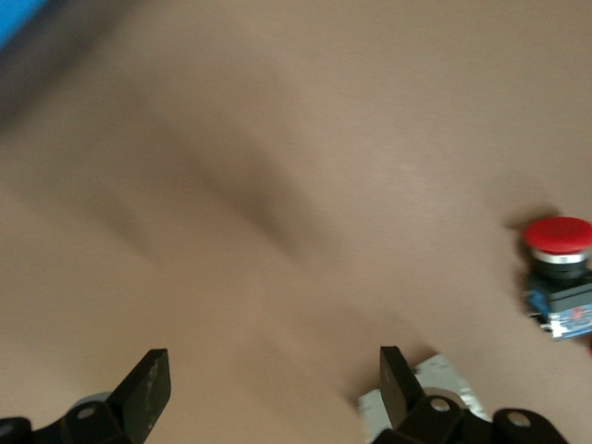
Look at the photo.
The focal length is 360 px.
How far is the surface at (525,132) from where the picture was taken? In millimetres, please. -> 224
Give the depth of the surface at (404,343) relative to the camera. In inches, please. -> 10.6
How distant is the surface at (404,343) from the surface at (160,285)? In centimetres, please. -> 18.4
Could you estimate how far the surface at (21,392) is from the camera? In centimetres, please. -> 27.3
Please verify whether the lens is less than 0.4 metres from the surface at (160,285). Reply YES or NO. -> YES
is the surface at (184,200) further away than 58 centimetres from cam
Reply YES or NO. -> NO
